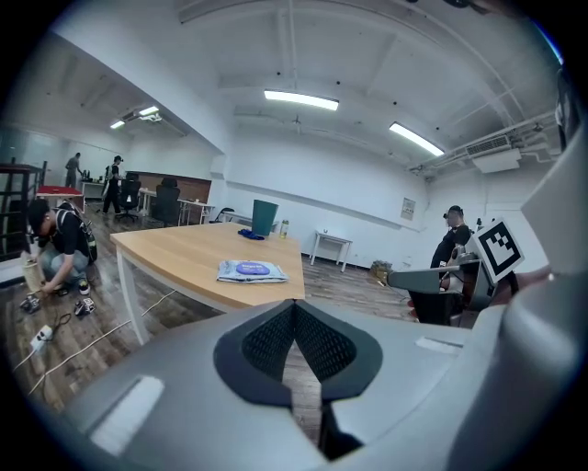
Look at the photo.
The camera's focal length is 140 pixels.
Of the surface at 177,189 and the surface at 258,279, the more distant from the viewpoint is the surface at 177,189.
From the viewpoint of this photo, the surface at 310,314 is 0.3 feet away.
The surface at 236,172 is at a depth of 10.7 feet.
The distance from the camera to the surface at 339,292 is 6.3 feet.
The z-distance from the camera to the surface at 280,166 is 10.5 feet.
The surface at 273,120 has a depth from the camera of 9.0 feet.
